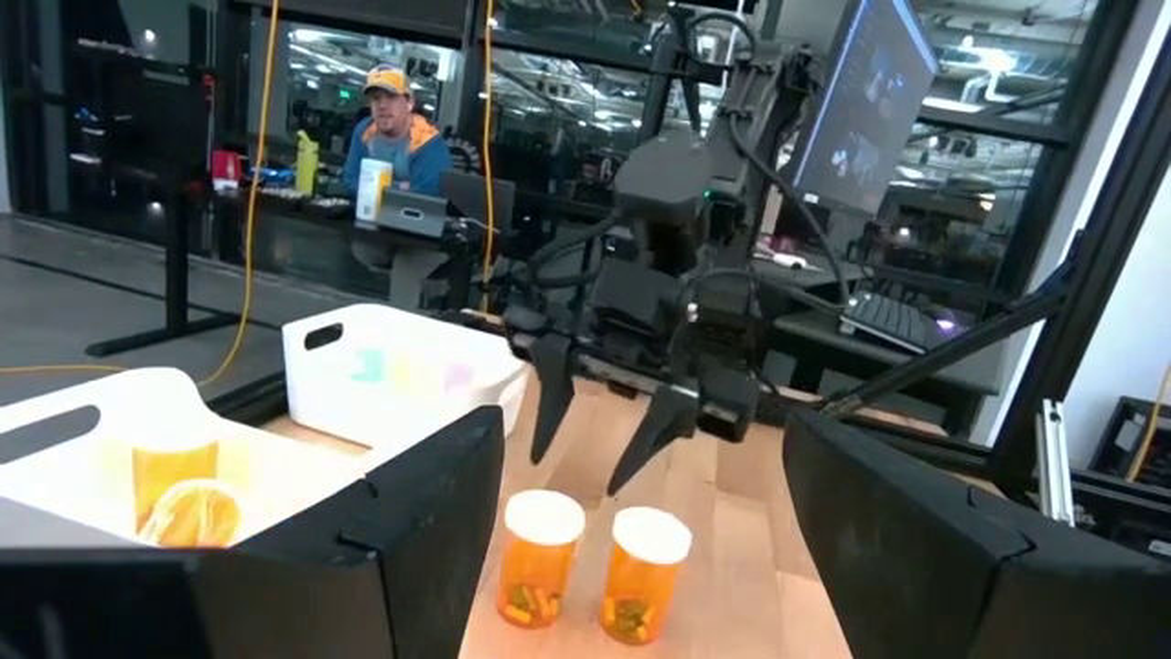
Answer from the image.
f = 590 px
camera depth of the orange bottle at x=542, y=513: 34.5 cm
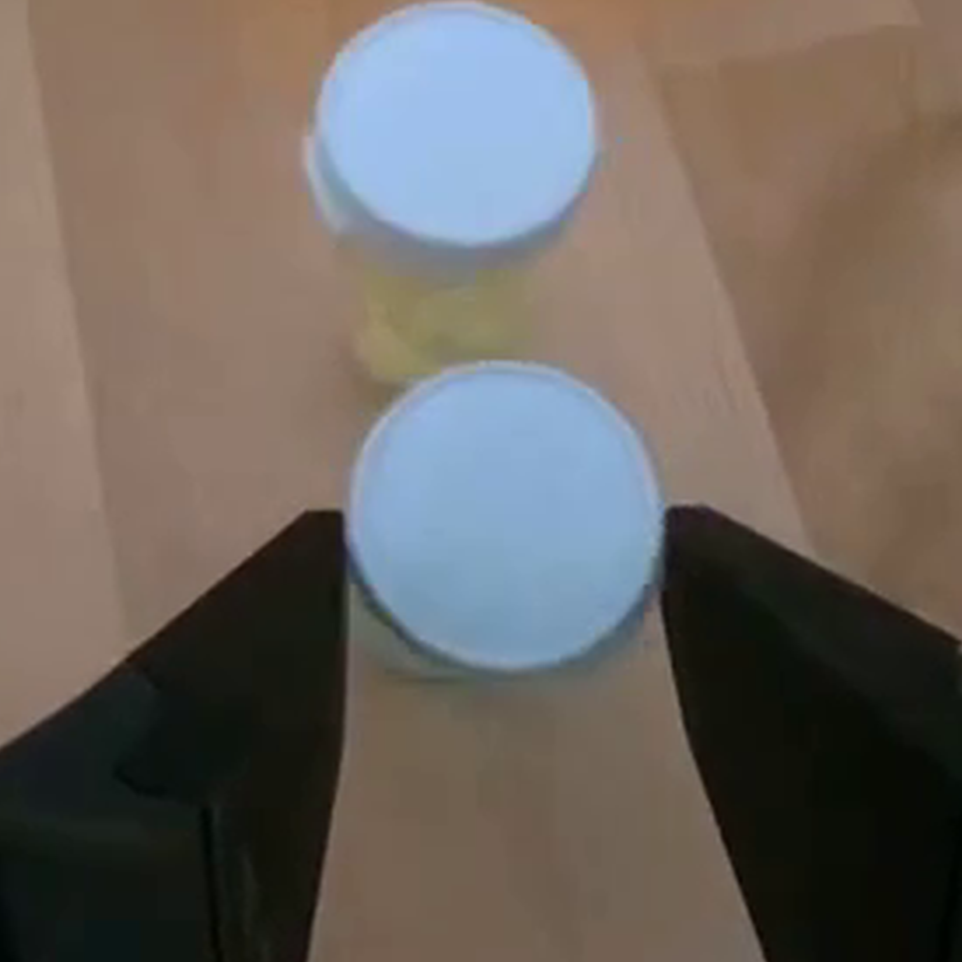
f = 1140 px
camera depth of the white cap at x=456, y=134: 10.3 cm
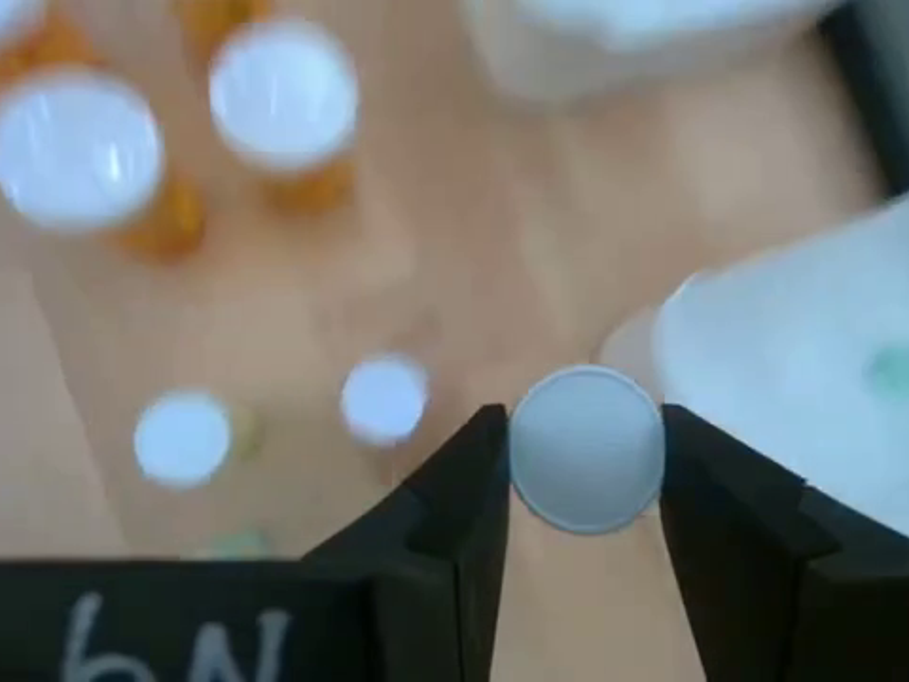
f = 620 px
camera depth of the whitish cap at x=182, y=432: 17.9 cm
